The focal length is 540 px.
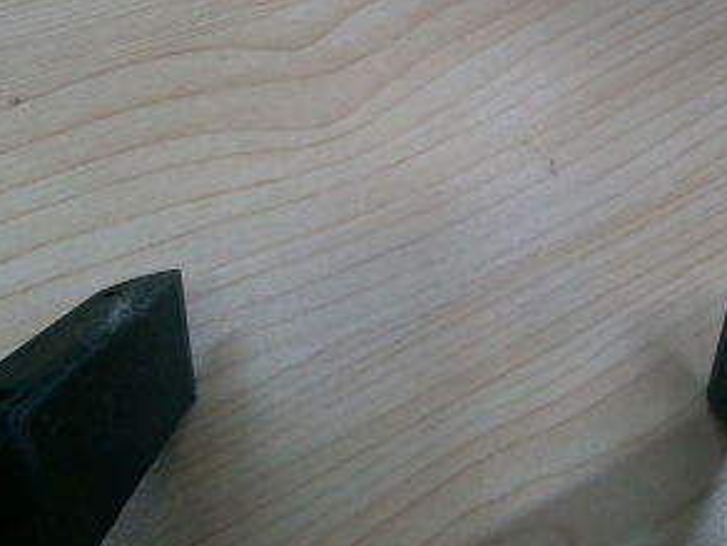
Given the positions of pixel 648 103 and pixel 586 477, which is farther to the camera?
pixel 648 103

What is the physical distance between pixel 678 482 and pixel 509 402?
0.102ft

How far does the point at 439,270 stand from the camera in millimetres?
107

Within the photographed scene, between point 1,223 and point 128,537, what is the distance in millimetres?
70

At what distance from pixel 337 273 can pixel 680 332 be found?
6.7 centimetres

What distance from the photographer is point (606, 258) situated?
10.6cm

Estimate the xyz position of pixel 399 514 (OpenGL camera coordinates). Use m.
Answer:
(0.006, -0.040, -0.089)

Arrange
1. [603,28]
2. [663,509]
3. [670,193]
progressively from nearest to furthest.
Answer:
[663,509] < [670,193] < [603,28]

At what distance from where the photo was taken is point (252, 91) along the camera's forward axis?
0.423 ft

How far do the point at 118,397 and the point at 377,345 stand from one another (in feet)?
0.149

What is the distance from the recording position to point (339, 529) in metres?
0.089

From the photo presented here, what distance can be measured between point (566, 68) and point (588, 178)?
0.104 feet

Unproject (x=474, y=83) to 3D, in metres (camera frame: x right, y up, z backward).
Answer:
(0.027, 0.045, -0.127)

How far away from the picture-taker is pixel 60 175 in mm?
121

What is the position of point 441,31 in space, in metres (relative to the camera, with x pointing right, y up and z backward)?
(0.020, 0.061, -0.135)

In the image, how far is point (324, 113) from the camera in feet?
0.411

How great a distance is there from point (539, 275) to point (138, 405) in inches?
2.91

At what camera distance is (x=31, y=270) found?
0.368ft

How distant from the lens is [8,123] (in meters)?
0.128

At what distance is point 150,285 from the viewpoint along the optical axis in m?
0.082

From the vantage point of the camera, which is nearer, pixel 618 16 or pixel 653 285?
pixel 653 285

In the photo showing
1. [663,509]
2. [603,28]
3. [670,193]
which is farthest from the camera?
[603,28]

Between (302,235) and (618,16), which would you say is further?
(618,16)
